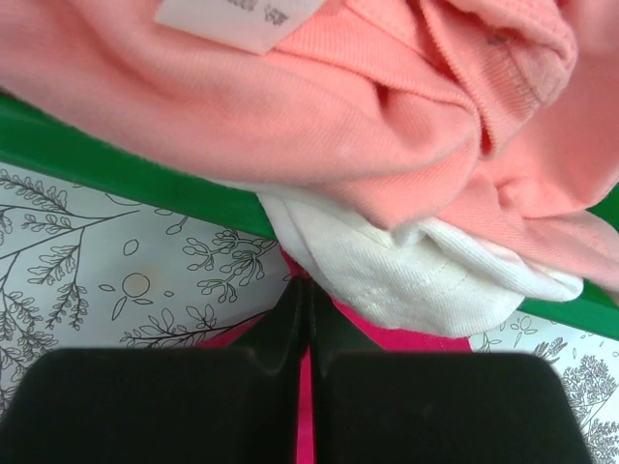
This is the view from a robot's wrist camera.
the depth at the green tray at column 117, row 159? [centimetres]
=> Around 7.1 centimetres.
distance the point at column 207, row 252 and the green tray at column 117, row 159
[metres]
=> Looks like 0.075 metres.
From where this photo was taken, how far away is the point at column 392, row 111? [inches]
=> The depth is 3.0 inches.
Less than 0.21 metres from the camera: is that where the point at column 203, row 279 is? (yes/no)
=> yes
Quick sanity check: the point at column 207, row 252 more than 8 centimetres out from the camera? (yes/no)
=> yes
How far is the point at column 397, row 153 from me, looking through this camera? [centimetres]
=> The camera is 6.7 centimetres from the point at column 397, row 153.
